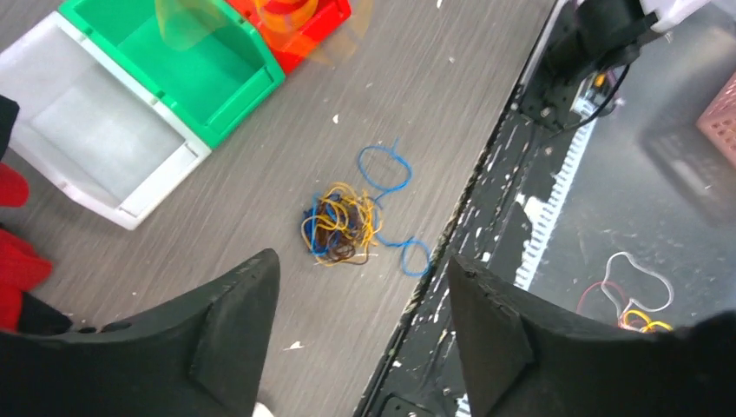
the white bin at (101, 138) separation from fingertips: 417 millimeters
